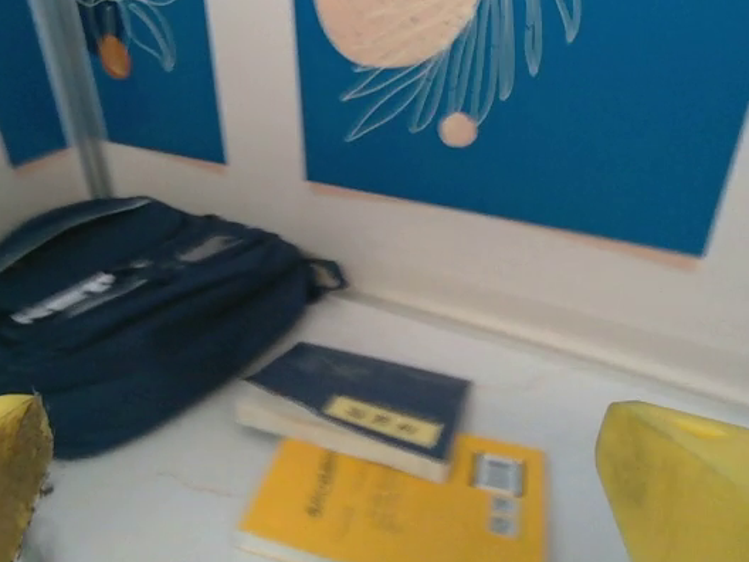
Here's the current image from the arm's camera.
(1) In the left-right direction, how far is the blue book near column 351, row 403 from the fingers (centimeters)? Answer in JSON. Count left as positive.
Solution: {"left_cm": -2.7}
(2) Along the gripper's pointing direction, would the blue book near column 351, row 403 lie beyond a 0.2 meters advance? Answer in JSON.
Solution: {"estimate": true}
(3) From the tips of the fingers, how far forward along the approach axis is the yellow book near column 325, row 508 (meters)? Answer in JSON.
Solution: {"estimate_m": 0.207}
